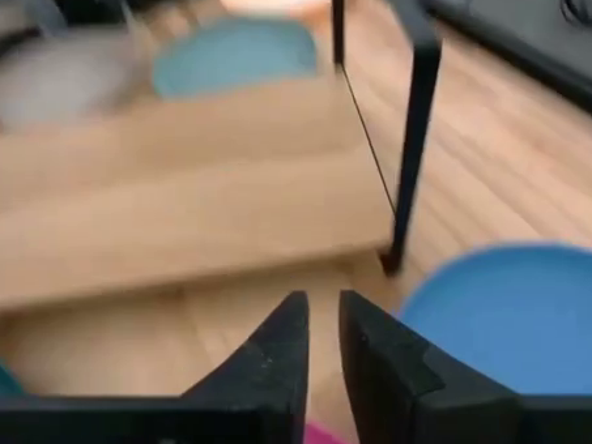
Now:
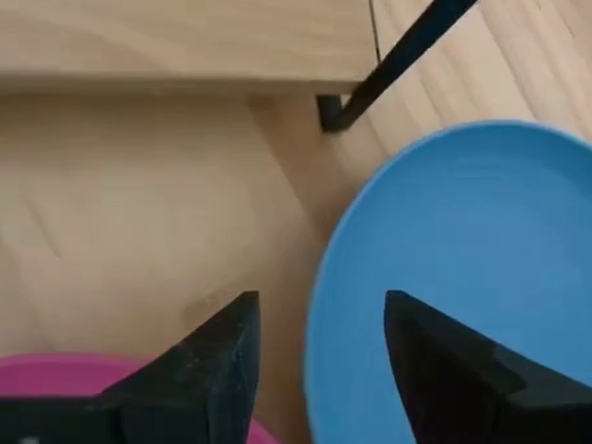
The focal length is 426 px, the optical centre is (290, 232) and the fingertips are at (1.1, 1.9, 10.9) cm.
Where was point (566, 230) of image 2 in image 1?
[583, 307]
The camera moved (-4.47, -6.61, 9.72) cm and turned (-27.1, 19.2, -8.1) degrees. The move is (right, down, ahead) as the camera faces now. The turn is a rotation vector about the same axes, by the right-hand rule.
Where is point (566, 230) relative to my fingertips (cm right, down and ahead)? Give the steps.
Same point in image 1: (583, 307)
Lens distortion: small
With the camera's turn undone = (583, 307) rotated by (27.1, -19.2, 8.1) degrees = (410, 130)
Shift in x = 410 - 566 = -156 px
Pixels from centre = 410 - 290 = 120 px
Depth = (focal length * move right - pixels from centre * move ahead) / shift = (426 * (-4.47) - 120 * 9.72) / (-156) = (-1904.22 - 1166.4) / (-156) = -3070.62 / (-156) = 19.7 cm
Right of the camera = (x - centre x) * depth / focal length = (566 - 290) * 19.7 / 426 = 12.8 cm
Down from the camera = (y - centre y) * depth / focal length = (230 - 232) * 19.7 / 426 = -0.1 cm
Offset = (right, down, depth) - fingertips = (12.8, -0.1, 19.7) - (1.1, 1.9, 10.9) = (11.7, -2.0, 8.8) cm
Between the fingers? no
